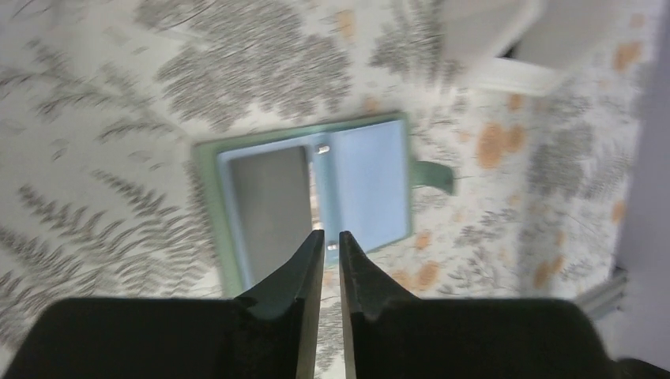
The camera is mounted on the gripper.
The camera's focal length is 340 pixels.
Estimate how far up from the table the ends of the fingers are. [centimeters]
8.6
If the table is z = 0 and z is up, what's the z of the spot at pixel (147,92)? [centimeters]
0.0
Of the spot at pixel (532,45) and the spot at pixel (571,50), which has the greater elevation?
spot at pixel (571,50)
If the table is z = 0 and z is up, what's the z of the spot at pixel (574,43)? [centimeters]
5.7
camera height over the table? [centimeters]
20.7
